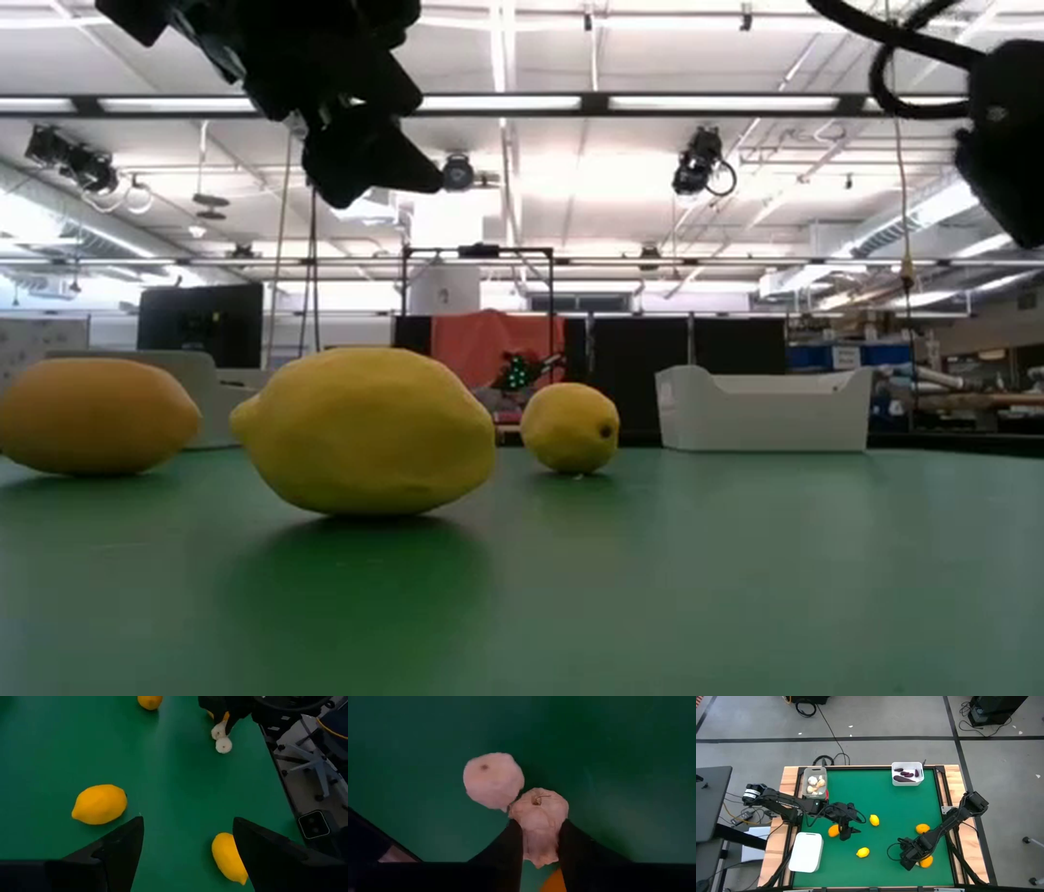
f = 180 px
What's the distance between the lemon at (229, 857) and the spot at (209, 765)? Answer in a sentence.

The direct distance between the lemon at (229, 857) and the spot at (209, 765) works out to 19.3 cm.

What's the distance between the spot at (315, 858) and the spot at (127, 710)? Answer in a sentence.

The direct distance between the spot at (315, 858) and the spot at (127, 710) works out to 41.1 cm.

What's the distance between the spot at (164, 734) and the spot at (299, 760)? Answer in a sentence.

The direct distance between the spot at (164, 734) and the spot at (299, 760) works out to 223.7 cm.

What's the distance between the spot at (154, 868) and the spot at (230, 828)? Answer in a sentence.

The direct distance between the spot at (154, 868) and the spot at (230, 828) works out to 14.3 cm.

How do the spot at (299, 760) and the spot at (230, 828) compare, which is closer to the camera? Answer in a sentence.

Of the spot at (299, 760) and the spot at (230, 828), the shallower in depth is the spot at (230, 828).

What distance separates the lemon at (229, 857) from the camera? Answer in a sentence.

Seen from the camera, the lemon at (229, 857) lies at a depth of 22.9 cm.

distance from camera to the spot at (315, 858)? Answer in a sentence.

Seen from the camera, the spot at (315, 858) lies at a depth of 5.9 cm.

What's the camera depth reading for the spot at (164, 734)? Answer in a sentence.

From where the picture was taken, the spot at (164, 734) is about 37.2 cm away.

